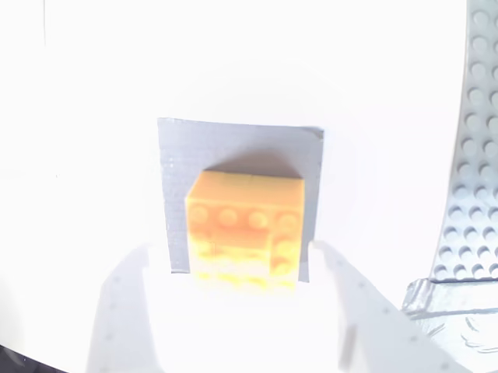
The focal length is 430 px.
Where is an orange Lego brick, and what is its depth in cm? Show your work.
Location: (244, 217)
Edge pixels: (187, 224), (301, 234)
Apparent span = sqrt((301 - 187)^2 + (234 - 224)^2) = 114 px
True span: about 3.1 cm
Depth = focal length * true span / apparent span = 430 * 3.1 / 114 = 11.7 cm
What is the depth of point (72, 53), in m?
0.12
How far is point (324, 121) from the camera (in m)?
0.12
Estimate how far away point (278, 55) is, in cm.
11.5
